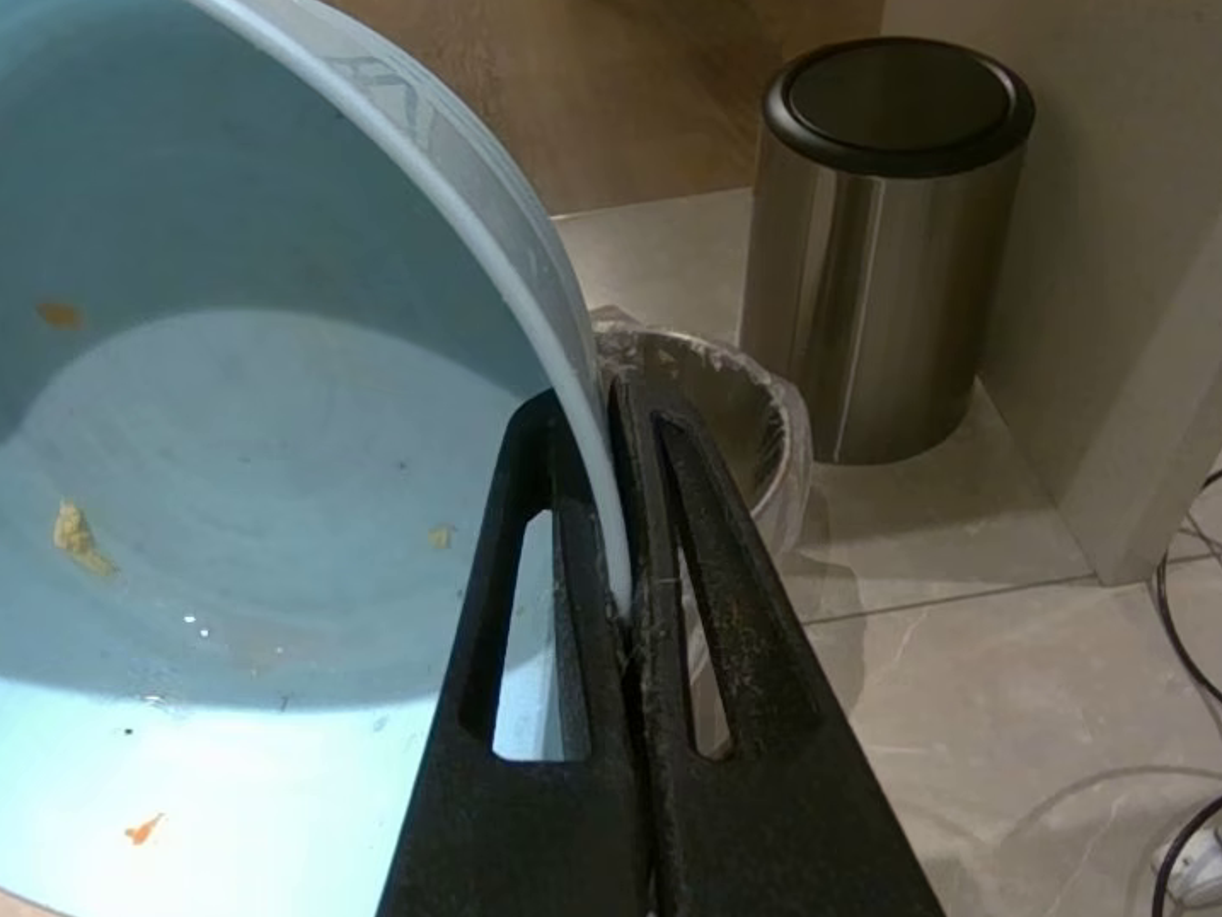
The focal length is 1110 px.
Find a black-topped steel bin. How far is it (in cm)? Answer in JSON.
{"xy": [899, 115], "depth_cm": 84.0}
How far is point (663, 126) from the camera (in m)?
1.445
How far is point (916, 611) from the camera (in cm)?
89.4
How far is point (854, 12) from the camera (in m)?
1.607
